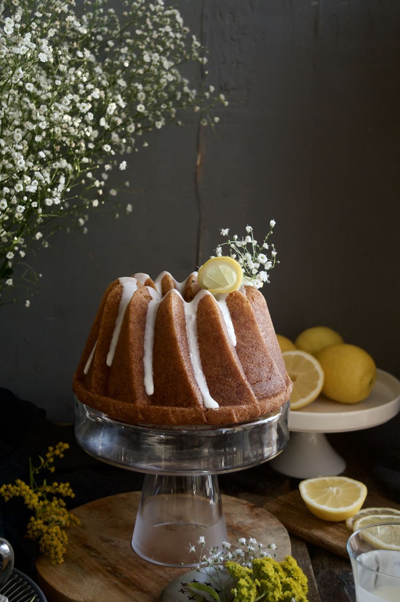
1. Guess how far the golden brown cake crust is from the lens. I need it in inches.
roughly 30.7 inches
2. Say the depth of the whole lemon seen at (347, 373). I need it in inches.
roughly 40.9 inches
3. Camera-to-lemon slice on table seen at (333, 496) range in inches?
roughly 37.5 inches
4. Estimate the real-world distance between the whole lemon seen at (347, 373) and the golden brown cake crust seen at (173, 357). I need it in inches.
roughly 12.7 inches
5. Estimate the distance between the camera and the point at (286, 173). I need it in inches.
roughly 46.0 inches
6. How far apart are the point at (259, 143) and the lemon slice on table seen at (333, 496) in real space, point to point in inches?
roughly 17.9 inches
